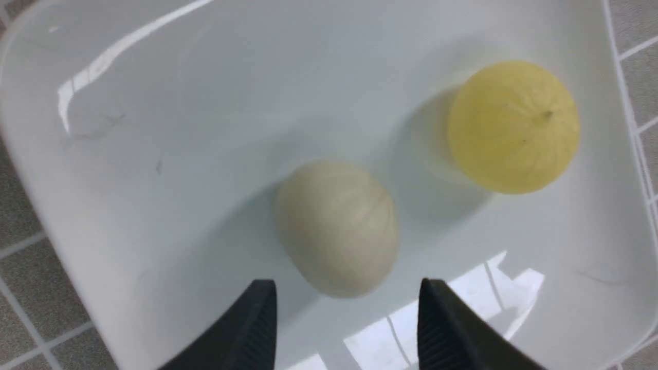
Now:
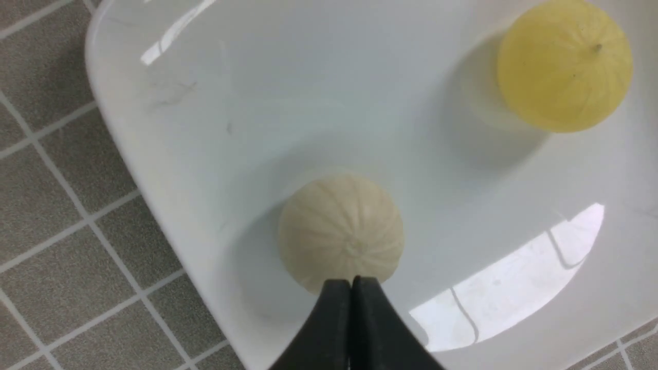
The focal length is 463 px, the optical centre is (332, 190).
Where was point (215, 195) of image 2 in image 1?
[138, 239]
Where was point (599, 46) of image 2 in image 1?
[550, 113]
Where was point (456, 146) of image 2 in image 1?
[403, 198]
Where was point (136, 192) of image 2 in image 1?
[43, 233]
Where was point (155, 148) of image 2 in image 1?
[71, 185]
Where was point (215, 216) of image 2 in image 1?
[136, 263]
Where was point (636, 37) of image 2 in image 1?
[584, 101]
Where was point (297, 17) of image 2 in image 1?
[244, 54]
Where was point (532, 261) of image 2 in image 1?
hidden
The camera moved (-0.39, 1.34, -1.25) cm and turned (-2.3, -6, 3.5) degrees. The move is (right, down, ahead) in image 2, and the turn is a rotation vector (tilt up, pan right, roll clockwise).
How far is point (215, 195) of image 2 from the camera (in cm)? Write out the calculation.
Same point in image 1: (138, 239)
Lens distortion: small
Without the rotation = (138, 239) rotated by (2.3, 6, -3.5) degrees = (196, 229)
Disparity in y = 229 − 195 = 34 px
Pixels from centre = 229 − 190 = 39 px
Depth = (focal length × move down − pixels from centre × move ahead) / disparity = (463 × 1.34 − 39 × (-1.25)) / 34 = (620.42 − (-48.75)) / 34 = 669.17 / 34 = 19.7 cm
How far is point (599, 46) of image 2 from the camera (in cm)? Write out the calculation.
Same point in image 1: (550, 113)
Lens distortion: small
Without the rotation = (550, 113) rotated by (2.3, 6, -3.5) degrees = (609, 73)
Disparity in y = 73 − 46 = 27 px
Pixels from centre = 73 − 190 = -117 px
Depth = (focal length × move down − pixels from centre × move ahead) / disparity = (463 × 1.34 − (-117) × (-1.25)) / 27 = (620.42 − 146.25) / 27 = 474.17 / 27 = 17.6 cm
